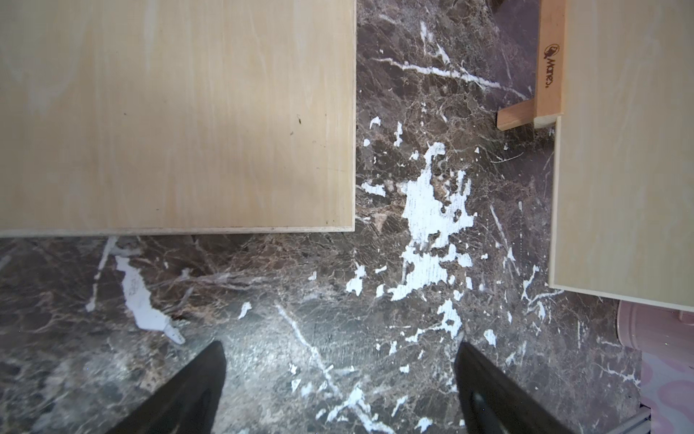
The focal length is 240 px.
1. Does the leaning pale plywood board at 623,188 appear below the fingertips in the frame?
No.
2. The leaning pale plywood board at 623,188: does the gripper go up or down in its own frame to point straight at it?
In the end effector's frame, pointing straight at the leaning pale plywood board at 623,188 requires the gripper to move up.
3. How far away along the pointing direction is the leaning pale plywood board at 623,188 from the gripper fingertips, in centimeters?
In the pointing direction, the distance still to close between the jaws and the leaning pale plywood board at 623,188 is 11.7 centimeters.
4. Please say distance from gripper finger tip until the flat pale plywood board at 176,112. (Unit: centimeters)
The flat pale plywood board at 176,112 is located 13.8 centimeters from the end effector's fingertips.
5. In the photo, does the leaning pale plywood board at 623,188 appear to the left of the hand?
No
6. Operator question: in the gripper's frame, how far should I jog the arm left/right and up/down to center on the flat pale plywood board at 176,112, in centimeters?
The in-plane displacement from the gripper axis to the flat pale plywood board at 176,112 amounts to 8.6 centimeters to the left and 7.6 centimeters up.
